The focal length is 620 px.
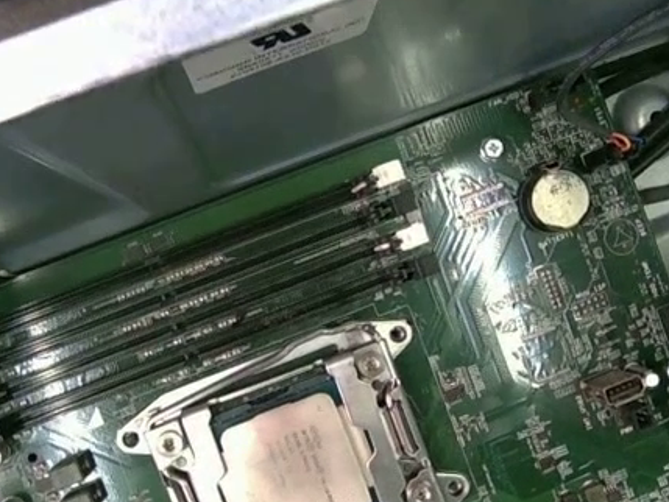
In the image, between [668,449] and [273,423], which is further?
[668,449]

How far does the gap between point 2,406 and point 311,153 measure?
12.7 centimetres

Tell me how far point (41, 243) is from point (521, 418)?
0.166 metres

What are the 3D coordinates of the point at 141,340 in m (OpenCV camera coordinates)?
(-0.063, 0.029, 0.197)

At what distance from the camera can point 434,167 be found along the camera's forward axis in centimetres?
21.2

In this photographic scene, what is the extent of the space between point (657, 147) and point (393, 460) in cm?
14.8

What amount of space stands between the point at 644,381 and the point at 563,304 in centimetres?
3.5

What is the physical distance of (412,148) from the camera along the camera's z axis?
0.694ft

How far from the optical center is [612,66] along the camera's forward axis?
0.236 metres

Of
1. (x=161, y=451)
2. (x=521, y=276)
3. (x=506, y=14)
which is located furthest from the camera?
(x=521, y=276)

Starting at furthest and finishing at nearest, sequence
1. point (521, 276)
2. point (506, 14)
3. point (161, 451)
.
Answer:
point (521, 276), point (161, 451), point (506, 14)

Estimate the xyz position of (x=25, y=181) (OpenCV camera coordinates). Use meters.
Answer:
(-0.060, -0.013, 0.118)

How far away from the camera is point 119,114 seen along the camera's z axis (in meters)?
0.100

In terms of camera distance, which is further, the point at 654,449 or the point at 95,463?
the point at 654,449

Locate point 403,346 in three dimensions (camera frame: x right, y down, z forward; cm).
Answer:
(2.3, 3.2, 20.7)

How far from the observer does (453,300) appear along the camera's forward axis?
211 mm

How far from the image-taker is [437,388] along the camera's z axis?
0.209 metres

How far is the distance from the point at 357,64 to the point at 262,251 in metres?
0.091

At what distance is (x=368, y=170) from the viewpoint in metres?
0.207

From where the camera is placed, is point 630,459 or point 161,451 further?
point 630,459

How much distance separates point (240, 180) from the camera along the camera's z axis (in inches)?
7.72

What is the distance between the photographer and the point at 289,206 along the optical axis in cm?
20.3

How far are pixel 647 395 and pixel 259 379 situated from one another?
136 mm
